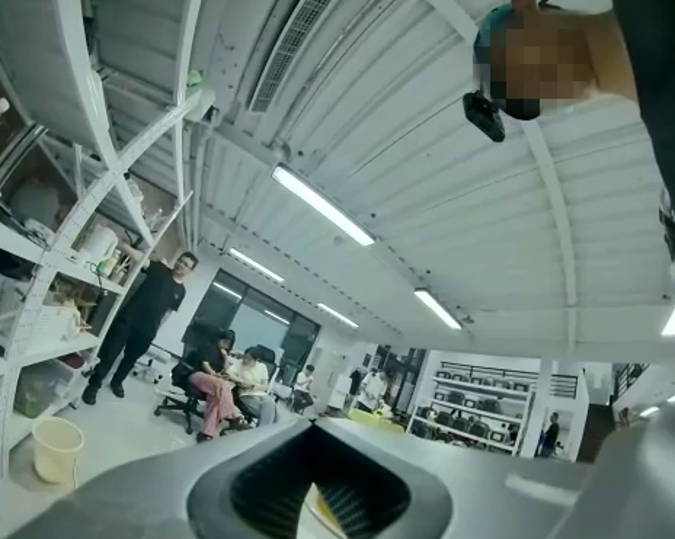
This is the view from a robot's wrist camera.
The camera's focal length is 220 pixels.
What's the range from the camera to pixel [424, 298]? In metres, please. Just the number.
2.703
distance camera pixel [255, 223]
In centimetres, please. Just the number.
333.4
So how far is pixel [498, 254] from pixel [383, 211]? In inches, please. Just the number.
51.0
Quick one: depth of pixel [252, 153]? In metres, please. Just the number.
1.913
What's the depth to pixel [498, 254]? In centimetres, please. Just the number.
214.2
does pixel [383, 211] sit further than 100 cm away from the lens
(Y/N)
Y
